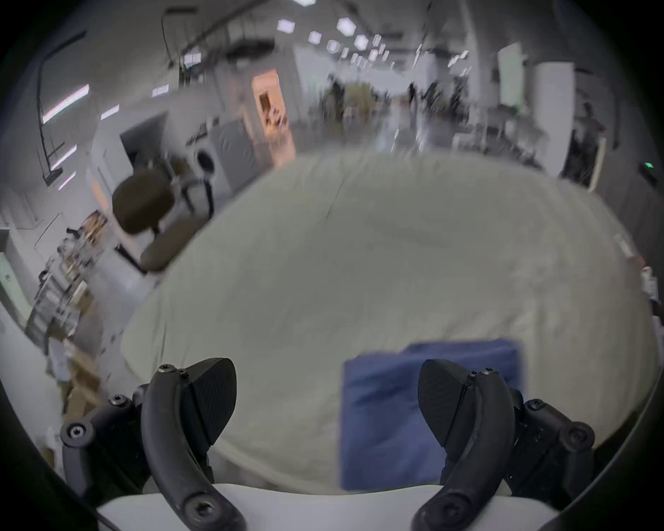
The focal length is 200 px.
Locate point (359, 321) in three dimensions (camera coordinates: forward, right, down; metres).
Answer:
(0.300, 0.042, 0.086)

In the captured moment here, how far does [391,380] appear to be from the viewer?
0.219 meters

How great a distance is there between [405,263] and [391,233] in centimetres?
9.2

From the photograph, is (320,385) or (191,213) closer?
(320,385)

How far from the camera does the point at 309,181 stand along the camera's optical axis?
731 millimetres

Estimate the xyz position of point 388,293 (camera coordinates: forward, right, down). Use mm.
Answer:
(323, 93, 47)

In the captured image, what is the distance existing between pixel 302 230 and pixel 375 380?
383 mm

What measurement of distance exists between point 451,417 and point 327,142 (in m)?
4.018

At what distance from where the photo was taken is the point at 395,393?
20.8cm

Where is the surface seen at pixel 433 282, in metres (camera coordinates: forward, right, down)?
(0.316, 0.173, 0.028)

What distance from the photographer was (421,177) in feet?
1.911

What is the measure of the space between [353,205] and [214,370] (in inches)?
20.34

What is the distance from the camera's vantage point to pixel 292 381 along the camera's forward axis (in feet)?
0.832

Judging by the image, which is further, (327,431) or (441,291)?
(441,291)

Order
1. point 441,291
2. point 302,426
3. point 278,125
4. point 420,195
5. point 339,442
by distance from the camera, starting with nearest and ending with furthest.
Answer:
1. point 339,442
2. point 302,426
3. point 441,291
4. point 420,195
5. point 278,125

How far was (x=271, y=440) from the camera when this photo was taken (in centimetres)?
19.5

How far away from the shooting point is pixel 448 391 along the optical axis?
0.067 metres

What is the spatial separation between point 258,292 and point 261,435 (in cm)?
26.5

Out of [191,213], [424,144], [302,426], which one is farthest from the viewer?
[424,144]

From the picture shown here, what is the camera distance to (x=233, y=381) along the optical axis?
90mm

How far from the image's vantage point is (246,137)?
1994 mm

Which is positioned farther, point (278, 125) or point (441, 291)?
point (278, 125)

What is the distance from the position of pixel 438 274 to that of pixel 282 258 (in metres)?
0.324
